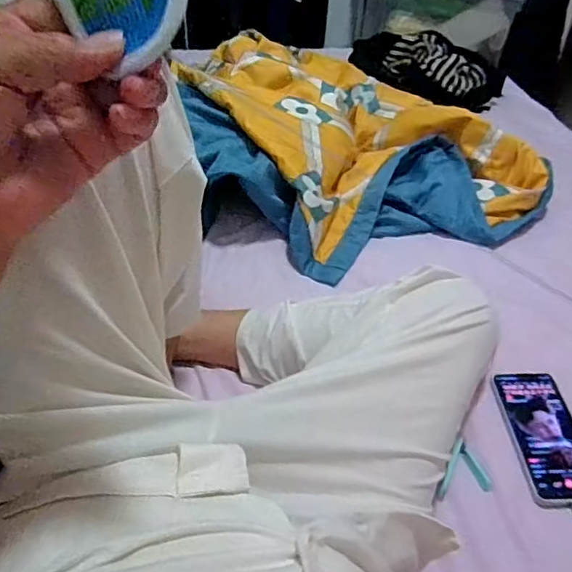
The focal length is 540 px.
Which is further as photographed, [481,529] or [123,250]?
[481,529]

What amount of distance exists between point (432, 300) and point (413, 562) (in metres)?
0.261

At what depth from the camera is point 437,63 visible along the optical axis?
1.282 metres

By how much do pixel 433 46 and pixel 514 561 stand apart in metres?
1.201

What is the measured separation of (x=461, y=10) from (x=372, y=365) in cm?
166.1

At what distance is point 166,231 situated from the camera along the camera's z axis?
37.2 cm

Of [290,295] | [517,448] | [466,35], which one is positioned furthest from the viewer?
[466,35]

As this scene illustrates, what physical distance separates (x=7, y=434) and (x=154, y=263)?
13.5 centimetres

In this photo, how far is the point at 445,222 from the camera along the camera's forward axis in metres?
0.854

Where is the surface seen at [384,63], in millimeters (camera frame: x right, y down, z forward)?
(256, -574, 1390)

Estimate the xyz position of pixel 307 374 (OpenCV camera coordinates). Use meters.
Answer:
(0.019, 0.076, 0.455)

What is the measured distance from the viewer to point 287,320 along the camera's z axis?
0.641 m

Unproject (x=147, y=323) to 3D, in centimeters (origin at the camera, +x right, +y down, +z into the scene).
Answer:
(-9.7, 2.7, 38.7)

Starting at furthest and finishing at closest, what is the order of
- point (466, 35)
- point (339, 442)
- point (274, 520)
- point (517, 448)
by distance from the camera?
1. point (466, 35)
2. point (517, 448)
3. point (339, 442)
4. point (274, 520)

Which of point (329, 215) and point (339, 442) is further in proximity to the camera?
point (329, 215)

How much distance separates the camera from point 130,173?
334 mm

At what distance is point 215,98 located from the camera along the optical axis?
87.4cm

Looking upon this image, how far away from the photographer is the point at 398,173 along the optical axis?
0.892m

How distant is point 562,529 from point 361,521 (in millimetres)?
246

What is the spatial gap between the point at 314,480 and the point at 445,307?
238 mm

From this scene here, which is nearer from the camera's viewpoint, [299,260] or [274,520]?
[274,520]

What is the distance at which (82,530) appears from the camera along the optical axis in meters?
0.307

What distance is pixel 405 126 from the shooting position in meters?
0.975
